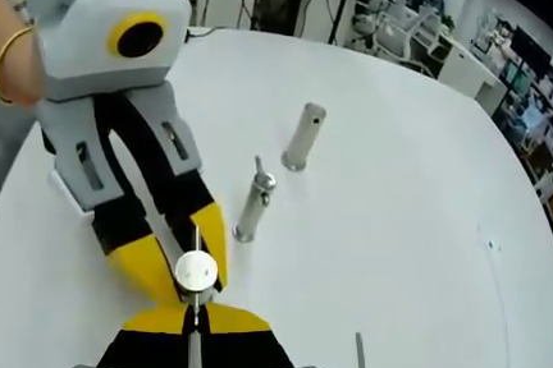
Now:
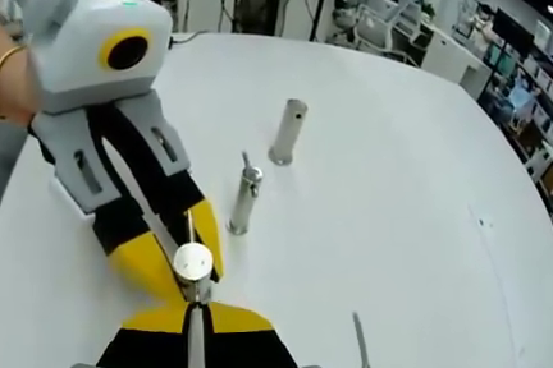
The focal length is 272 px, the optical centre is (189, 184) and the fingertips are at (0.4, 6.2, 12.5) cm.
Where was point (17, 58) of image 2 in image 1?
[24, 40]
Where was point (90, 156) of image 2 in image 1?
[93, 149]
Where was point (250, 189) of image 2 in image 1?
[261, 197]
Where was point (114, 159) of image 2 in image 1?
[120, 153]
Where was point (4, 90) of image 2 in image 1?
[9, 73]
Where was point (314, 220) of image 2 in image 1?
[324, 231]
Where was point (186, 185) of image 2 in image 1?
[195, 186]
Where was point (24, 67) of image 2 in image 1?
[30, 50]
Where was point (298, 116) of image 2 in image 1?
[316, 120]
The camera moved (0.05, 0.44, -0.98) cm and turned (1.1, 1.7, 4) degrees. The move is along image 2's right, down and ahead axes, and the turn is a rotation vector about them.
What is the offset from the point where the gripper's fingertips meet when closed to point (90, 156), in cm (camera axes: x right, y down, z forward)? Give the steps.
Match in image 1: (93, 149)
Lens distortion: small
Corrected for the turn = (93, 149) rotated by (-1.1, -1.7, -4) degrees = (82, 161)
Parallax in x = 82 − 90 = -8 px, too small to triangulate
Depth by eye ≈ 13.7 cm
Right of the camera ≈ -5.3 cm
Down from the camera ≈ -1.5 cm
From the fingertips = (right, down, depth) − fingertips = (-5.3, -1.5, 13.7) − (0.4, 6.2, 12.5) = (-5.7, -7.7, 1.2) cm
Between the fingers? no
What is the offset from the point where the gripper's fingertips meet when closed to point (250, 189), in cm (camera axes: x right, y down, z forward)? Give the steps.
Match in image 1: (261, 197)
Lens distortion: small
Corrected for the turn = (261, 197) rotated by (-1.1, -1.7, -4) degrees = (253, 197)
Parallax in y = 197 − 189 = 8 px, too small to triangulate
Depth by eye ≈ 16.8 cm
Right of the camera = (x − centre x) × depth ÷ focal length = (250 − 189) × 16.8 ÷ 272 = 3.8 cm
Down from the camera = (y − centre y) × depth ÷ focal length = (189 − 184) × 16.8 ÷ 272 = 0.3 cm
From the fingertips = (right, down, depth) − fingertips = (3.8, 0.3, 16.8) − (0.4, 6.2, 12.5) = (3.4, -5.9, 4.3) cm
Between the fingers? no
